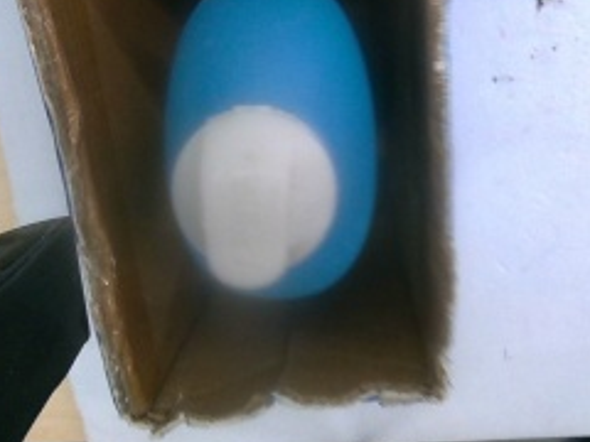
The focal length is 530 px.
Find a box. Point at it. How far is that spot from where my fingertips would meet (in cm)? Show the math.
Where the fingertips would meet: at (339, 249), depth ≈ 11.2 cm
Box: at (207, 349), depth ≈ 18.9 cm
Forward = object depth − fingertip depth = 18.9 − 11.2 = 7.7 cm
Right of the fingertips ≈ -3.9 cm
Down from the fingertips ≈ 4.0 cm
Straight-line distance = √(forward² + right² + down²) = √(7.7² + (-3.9)² + 4.0²) = 9.5 cm
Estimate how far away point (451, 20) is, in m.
0.268
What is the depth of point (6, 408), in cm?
7.3
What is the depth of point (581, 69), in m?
0.269
